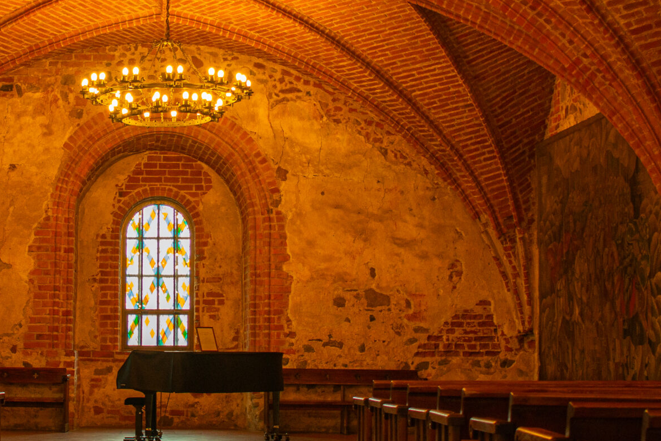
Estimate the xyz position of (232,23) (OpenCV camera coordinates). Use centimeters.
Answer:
(-124, -252, 1651)

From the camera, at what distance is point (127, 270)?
708 inches

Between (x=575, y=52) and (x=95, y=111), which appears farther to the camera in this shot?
(x=95, y=111)

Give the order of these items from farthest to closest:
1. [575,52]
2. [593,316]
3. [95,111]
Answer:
[95,111], [593,316], [575,52]

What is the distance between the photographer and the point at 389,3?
15.1m

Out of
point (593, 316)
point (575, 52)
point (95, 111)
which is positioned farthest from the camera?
point (95, 111)

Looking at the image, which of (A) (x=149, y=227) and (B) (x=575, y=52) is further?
(A) (x=149, y=227)

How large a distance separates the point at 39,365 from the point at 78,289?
4.36ft

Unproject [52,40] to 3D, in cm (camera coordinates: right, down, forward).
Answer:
(-360, -233, 1656)

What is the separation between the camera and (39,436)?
1545 centimetres

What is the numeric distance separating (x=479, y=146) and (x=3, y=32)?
6225 millimetres

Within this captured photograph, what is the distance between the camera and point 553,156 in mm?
15860

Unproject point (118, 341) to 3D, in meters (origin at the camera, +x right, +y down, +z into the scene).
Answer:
(-2.89, 1.66, 17.74)

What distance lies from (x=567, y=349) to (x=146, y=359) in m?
5.03

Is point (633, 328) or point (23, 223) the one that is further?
point (23, 223)

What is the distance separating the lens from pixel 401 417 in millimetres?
6459

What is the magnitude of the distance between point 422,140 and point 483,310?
2392 millimetres

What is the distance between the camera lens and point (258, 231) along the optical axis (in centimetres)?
1735

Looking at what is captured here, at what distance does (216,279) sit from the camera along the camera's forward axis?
710 inches

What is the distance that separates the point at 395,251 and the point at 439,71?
2.75 meters

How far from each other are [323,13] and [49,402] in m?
6.01

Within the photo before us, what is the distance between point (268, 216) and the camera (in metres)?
17.4

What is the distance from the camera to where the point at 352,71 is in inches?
667
